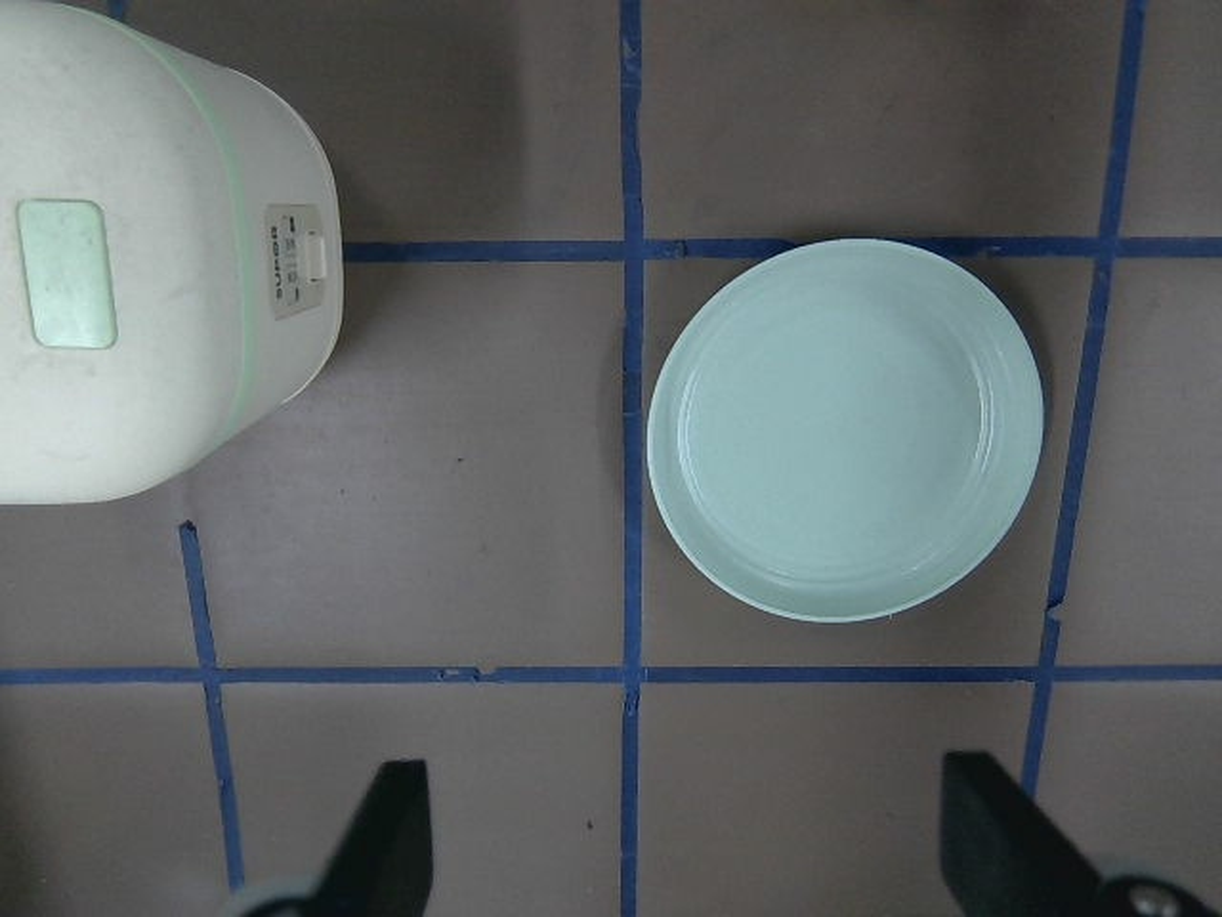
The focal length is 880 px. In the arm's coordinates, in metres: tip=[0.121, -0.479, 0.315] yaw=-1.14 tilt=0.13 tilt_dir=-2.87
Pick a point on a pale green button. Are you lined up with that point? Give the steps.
Pale green button: at (65, 256)
Going straight down, the gripper lands at: (651, 445)
Offset right in the picture ≈ -0.181 m
Offset up in the picture ≈ 0.097 m
Picture right, in the arm's axes = (cos(yaw), sin(yaw)) = (cos(-1.14), sin(-1.14)) = (0.418, -0.909)
Picture up, in the arm's axes = (-sin(yaw), cos(yaw)) = (0.909, 0.418)
Move = offset right × picture right + offset up × picture up = -0.181 × (0.418, -0.909) + 0.097 × (0.909, 0.418) = (0.013, 0.205) m
New position = tip + move = (0.121, -0.479) + (0.013, 0.205) = (0.134, -0.274) m
Length of the move = √(0.013² + 0.205²) = 0.205 m
Lined up (within 0.02 m)? 0.205 ≥ 0.02, so no
